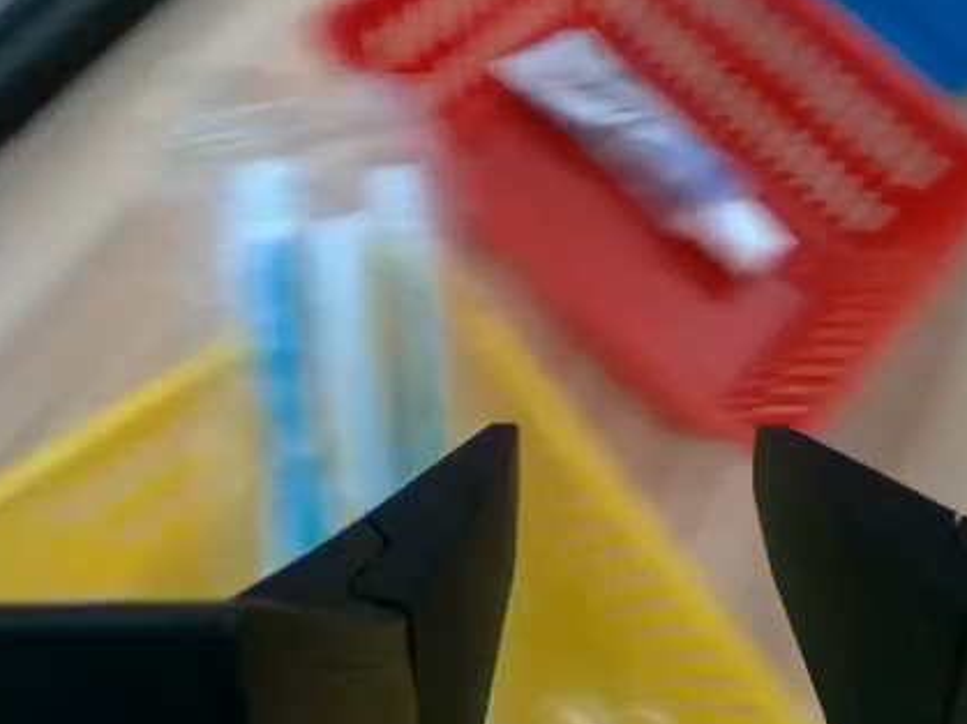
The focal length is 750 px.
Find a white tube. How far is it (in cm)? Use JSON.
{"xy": [638, 107], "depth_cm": 23.2}
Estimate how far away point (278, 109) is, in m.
0.23
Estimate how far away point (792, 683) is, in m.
0.20
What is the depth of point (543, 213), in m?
0.23
